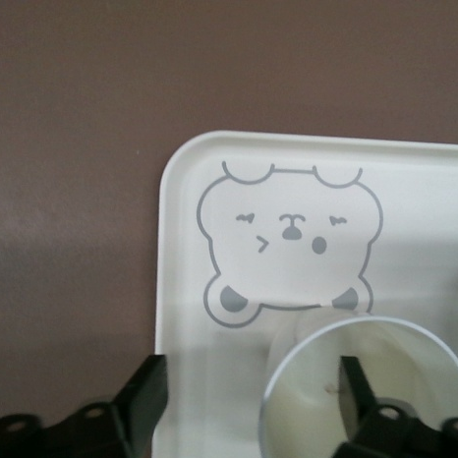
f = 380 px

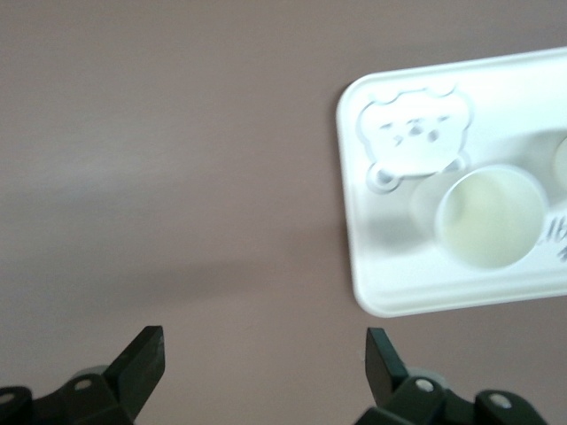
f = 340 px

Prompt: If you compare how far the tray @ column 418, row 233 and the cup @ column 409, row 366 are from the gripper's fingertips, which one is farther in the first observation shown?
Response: the tray

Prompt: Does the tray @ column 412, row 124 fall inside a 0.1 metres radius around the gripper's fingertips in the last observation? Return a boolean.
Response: false

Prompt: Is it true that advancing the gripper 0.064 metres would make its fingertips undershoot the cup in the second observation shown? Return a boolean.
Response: true

